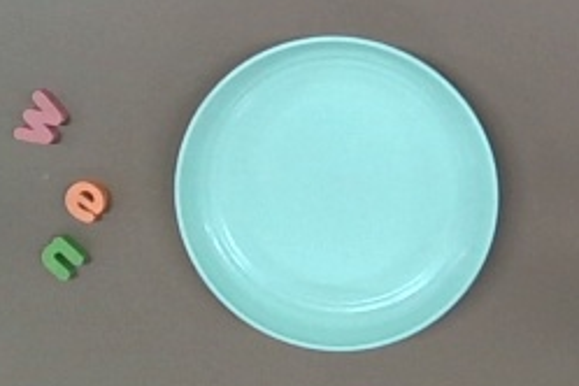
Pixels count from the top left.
Query: Is the breadth of the green plate smaller than 280 mm? True or false?
Result: True.
